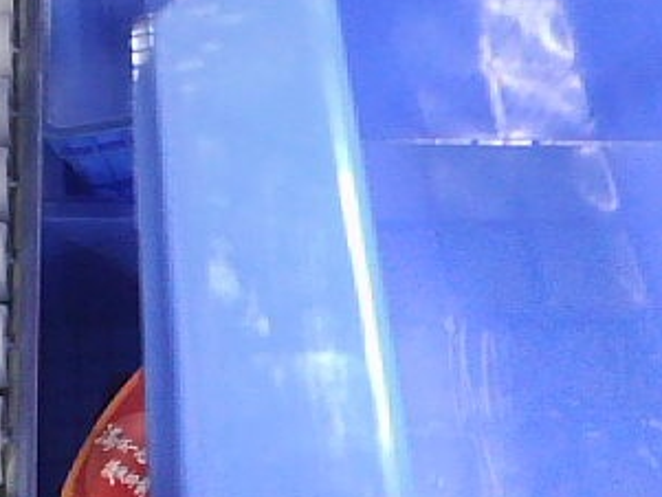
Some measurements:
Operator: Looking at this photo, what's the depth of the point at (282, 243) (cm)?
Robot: roughly 9.6 cm
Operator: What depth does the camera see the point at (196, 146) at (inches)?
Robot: roughly 4.0 in
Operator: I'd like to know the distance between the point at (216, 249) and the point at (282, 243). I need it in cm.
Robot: roughly 0.6 cm
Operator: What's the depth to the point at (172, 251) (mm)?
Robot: roughly 95 mm
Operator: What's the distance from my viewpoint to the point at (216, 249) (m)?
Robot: roughly 0.095 m
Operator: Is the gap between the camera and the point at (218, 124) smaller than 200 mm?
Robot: yes
